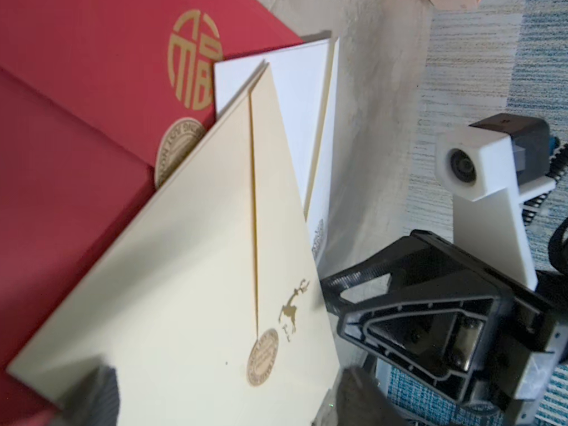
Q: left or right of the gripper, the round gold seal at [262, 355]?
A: right
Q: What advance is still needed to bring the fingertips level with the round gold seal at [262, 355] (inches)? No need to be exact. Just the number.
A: 2
